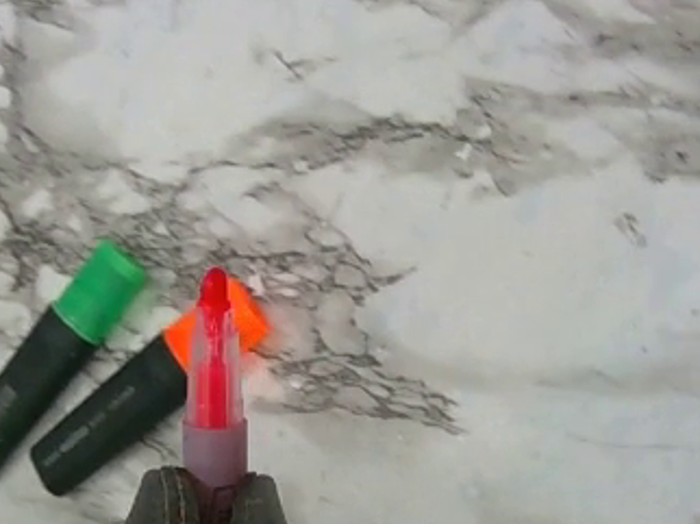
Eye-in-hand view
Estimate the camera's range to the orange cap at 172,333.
30.6 cm.
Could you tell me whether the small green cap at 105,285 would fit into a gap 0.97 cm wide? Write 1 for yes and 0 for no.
0
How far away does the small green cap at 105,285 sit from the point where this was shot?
32.4 cm.
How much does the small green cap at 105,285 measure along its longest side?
3.5 cm.
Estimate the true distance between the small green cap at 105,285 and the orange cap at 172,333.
3.8 cm.
